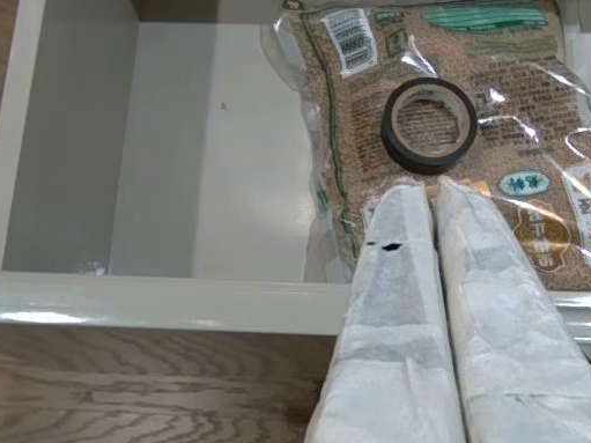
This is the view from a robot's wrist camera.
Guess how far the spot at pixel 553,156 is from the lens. Its depth is about 20 inches.
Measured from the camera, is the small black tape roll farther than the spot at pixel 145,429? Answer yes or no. No.
